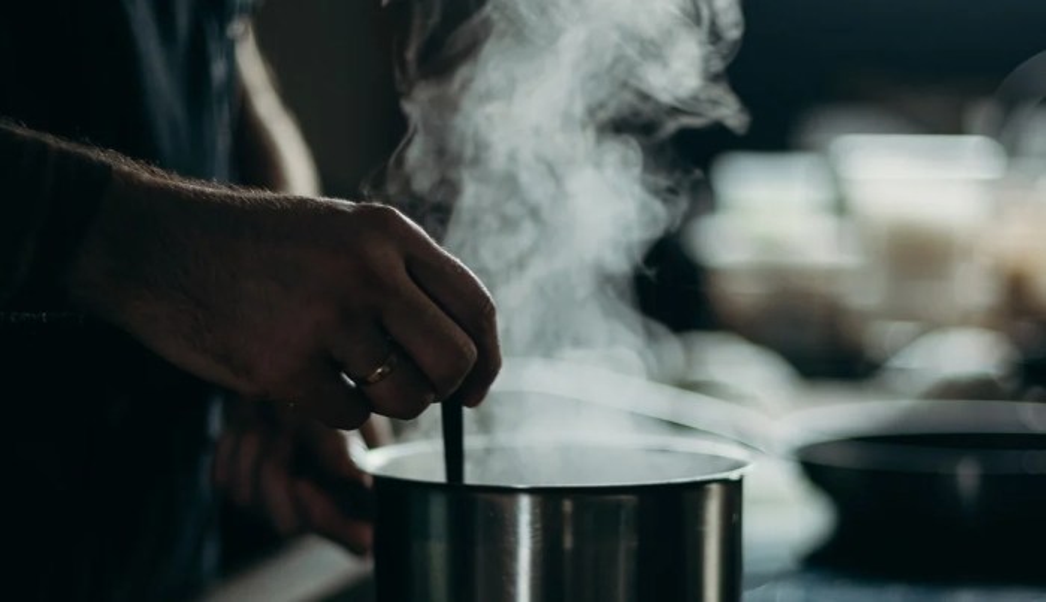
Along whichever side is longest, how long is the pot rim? roughly 170 millimeters
